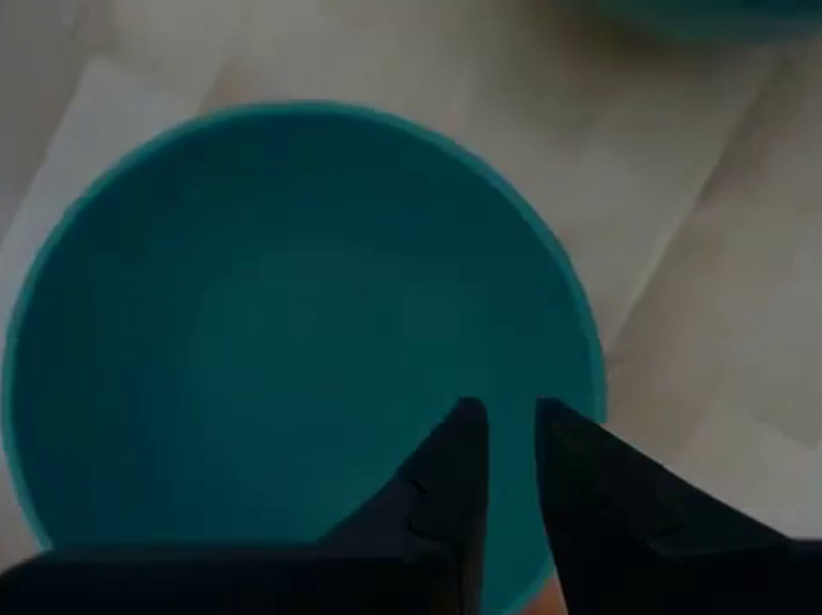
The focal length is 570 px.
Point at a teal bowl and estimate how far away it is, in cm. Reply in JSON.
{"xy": [300, 281], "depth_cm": 18.6}
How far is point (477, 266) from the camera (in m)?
0.166
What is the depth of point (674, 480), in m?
0.072
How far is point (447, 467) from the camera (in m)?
0.075
